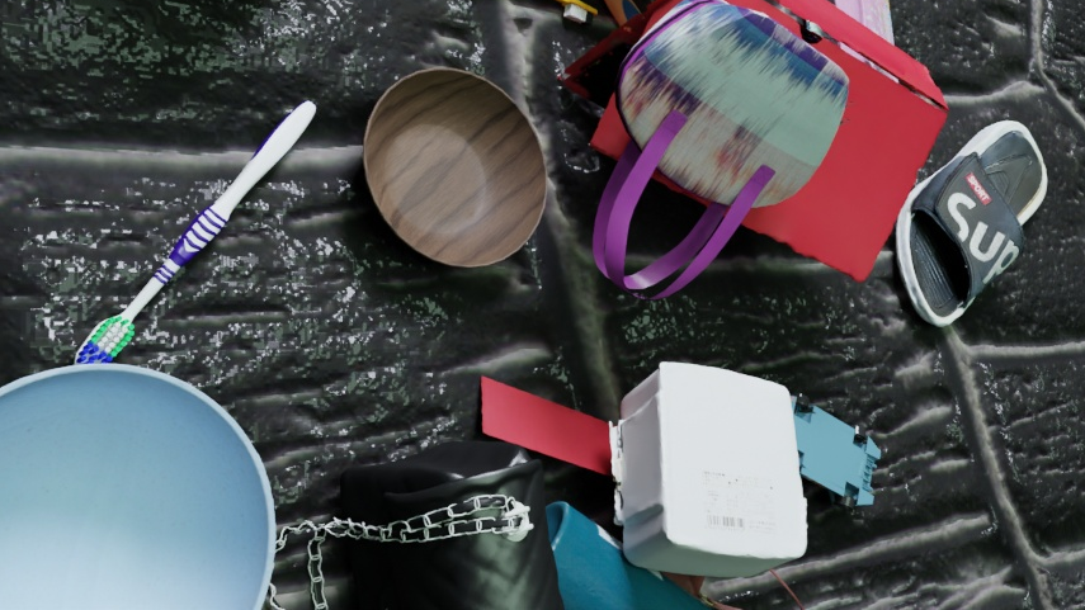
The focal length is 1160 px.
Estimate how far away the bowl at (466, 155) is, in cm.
68.2
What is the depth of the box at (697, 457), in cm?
67.8
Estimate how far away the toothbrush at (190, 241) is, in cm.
59.1
